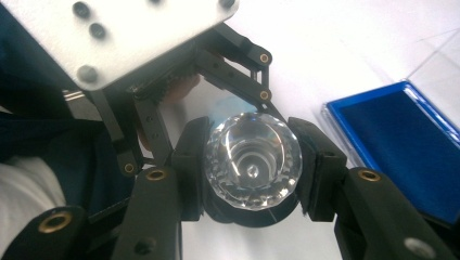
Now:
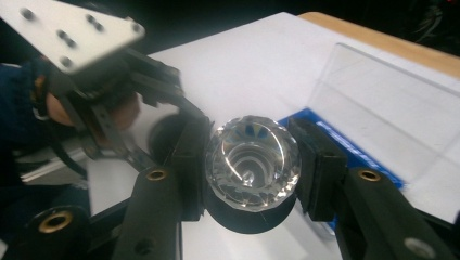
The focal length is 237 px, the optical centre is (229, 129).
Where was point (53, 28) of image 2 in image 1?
out of view
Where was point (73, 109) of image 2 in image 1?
moved
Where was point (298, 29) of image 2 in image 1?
out of view
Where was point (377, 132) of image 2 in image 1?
out of view
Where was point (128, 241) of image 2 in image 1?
on the gripper
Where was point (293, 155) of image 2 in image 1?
moved
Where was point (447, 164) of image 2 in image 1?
out of view
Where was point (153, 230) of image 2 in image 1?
on the gripper
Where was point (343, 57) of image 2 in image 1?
out of view
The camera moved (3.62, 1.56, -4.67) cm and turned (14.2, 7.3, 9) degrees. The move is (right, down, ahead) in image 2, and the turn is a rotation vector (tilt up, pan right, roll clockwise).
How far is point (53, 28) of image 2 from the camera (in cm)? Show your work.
Same point in image 1: out of view, so can't triangulate
Depth by eye ≈ 14.6 cm
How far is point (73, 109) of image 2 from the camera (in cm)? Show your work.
Same point in image 1: it moved, so can't triangulate
Depth by eye ≈ 18.5 cm
